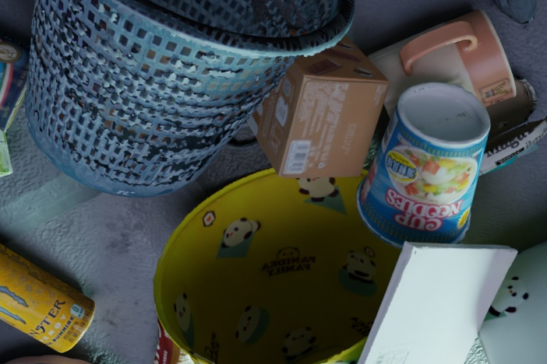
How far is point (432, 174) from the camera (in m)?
0.51
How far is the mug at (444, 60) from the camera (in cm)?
60.3
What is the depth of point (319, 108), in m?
0.56
